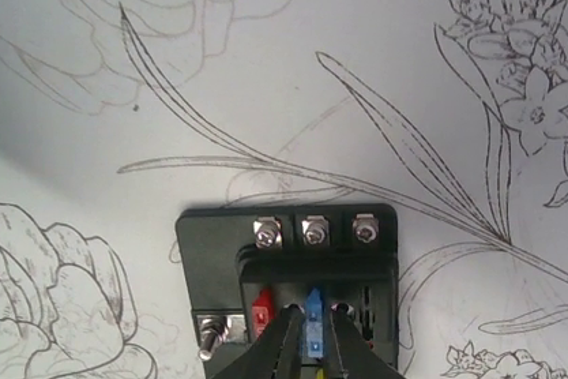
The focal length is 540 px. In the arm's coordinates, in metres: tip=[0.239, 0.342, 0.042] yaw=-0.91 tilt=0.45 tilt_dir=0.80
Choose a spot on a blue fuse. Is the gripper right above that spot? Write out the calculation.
Blue fuse: pixel (312, 301)
Going straight down, the gripper lands at: (300, 309)
Gap right in the picture ≈ 0.003 m
Gap up in the picture ≈ 0.003 m
Picture right, in the arm's axes = (cos(yaw), sin(yaw)) = (cos(-0.91), sin(-0.91)) = (0.614, -0.790)
Picture up, in the arm's axes = (-sin(yaw), cos(yaw)) = (0.790, 0.614)
Move = gap right × picture right + gap up × picture up = 0.003 × (0.614, -0.790) + 0.003 × (0.790, 0.614) = (0.004, -0.001) m
Target = tip + move = (0.239, 0.342) + (0.004, -0.001) = (0.243, 0.341) m
Distance to move = √(0.004² + (-0.001)²) = 0.004 m
Lined up (within 0.02 m)? 0.004 < 0.02, so yes
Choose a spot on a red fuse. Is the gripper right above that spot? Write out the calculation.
Red fuse: pixel (262, 308)
Going straight down, the gripper lands at: (300, 309)
Gap right in the picture ≈ -0.012 m
Gap up in the picture ≈ 0.001 m
Picture right, in the arm's axes = (cos(yaw), sin(yaw)) = (cos(-0.91), sin(-0.91)) = (0.614, -0.790)
Picture up, in the arm's axes = (-sin(yaw), cos(yaw)) = (0.790, 0.614)
Move = gap right × picture right + gap up × picture up = -0.012 × (0.614, -0.790) + 0.001 × (0.790, 0.614) = (-0.007, 0.010) m
Target = tip + move = (0.239, 0.342) + (-0.007, 0.010) = (0.232, 0.352) m
Distance to move = √((-0.007)² + 0.010²) = 0.012 m
Lined up (within 0.02 m)? 0.012 < 0.02, so yes
